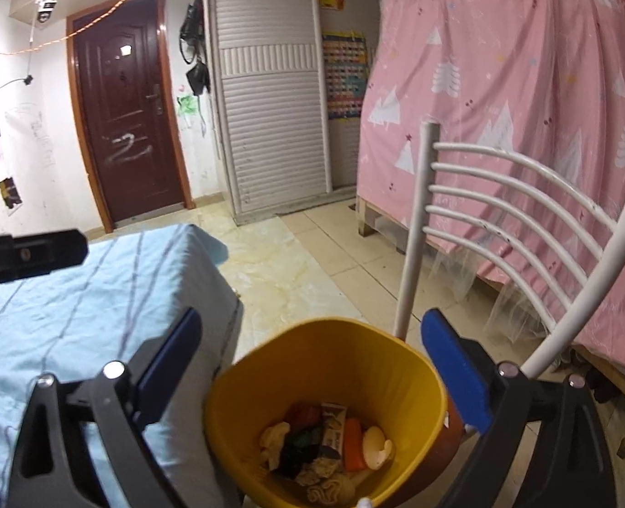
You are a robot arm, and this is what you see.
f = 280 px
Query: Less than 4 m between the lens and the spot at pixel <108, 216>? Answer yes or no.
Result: Yes.
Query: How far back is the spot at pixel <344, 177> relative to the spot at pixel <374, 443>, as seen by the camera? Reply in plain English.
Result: Looks like 1.86 m.
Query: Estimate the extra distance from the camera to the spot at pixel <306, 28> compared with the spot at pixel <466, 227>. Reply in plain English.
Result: It's 0.44 m farther away.
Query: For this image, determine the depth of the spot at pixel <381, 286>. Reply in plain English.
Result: I'd estimate 1.36 m.
